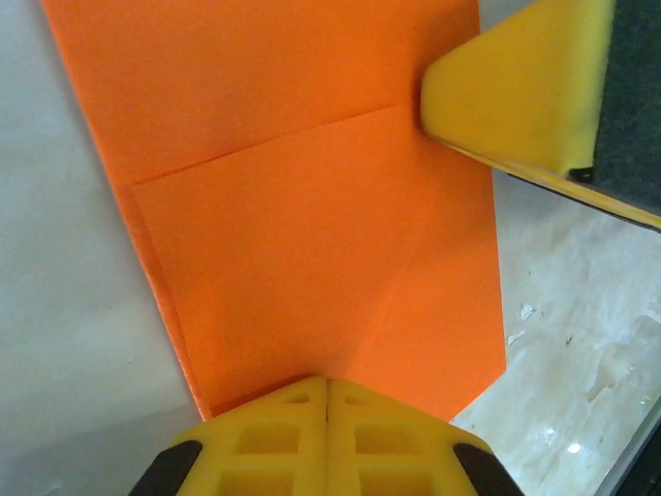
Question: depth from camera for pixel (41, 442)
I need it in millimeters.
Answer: 63 millimeters

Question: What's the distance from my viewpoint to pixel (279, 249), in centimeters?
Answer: 8.2 centimeters

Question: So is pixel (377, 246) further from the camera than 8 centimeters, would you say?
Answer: yes

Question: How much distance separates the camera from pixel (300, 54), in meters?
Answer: 0.078 meters

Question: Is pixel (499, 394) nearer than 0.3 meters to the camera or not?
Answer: yes

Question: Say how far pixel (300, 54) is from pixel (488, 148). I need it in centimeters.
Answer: 4.1 centimeters

